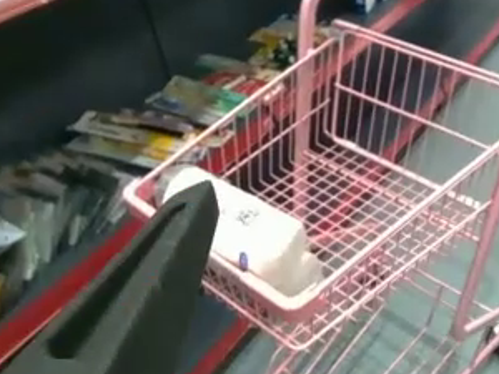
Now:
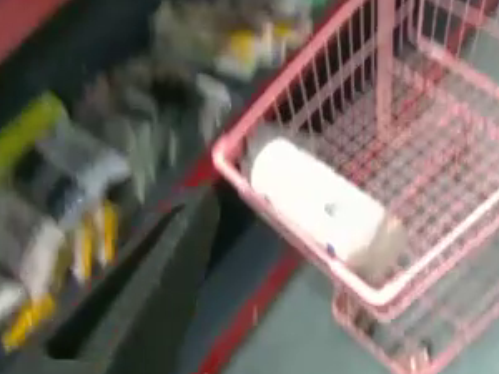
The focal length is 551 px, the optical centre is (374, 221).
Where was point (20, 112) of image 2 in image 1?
out of view
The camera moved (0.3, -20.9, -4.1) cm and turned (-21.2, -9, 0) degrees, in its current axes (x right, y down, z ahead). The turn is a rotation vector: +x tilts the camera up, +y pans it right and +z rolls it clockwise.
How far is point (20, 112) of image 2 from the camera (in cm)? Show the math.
Match in image 1: out of view, so can't triangulate
Depth by eye ~ 92.8 cm
